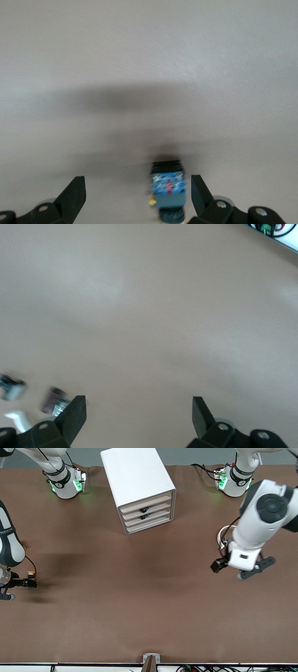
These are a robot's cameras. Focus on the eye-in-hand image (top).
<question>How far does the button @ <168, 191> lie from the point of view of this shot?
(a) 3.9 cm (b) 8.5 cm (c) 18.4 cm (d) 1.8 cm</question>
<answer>c</answer>
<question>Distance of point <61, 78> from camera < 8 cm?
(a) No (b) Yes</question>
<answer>a</answer>
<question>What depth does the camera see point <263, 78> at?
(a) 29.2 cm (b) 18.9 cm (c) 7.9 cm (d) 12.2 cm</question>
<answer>b</answer>
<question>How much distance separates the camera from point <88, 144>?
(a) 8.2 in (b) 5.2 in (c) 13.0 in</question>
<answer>a</answer>
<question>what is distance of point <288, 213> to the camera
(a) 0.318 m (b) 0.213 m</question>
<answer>b</answer>
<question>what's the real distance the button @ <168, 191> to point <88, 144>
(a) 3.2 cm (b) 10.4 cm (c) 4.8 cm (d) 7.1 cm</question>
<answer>b</answer>
